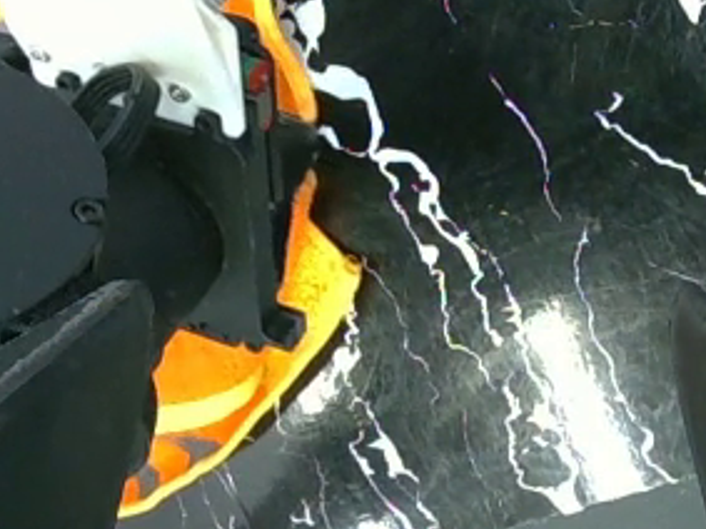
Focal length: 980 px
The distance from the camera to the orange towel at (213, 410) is 39 centimetres.
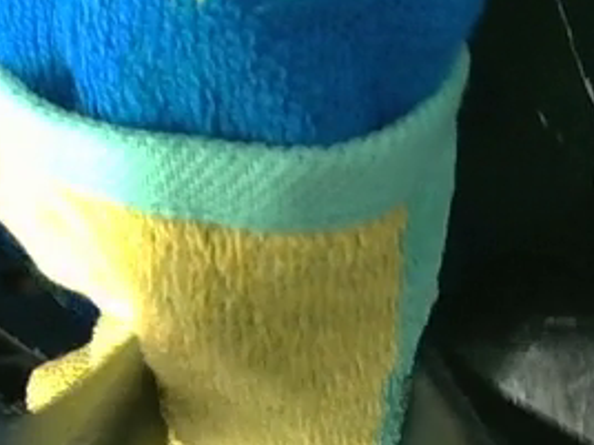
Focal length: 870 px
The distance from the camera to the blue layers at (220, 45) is 9 centimetres.
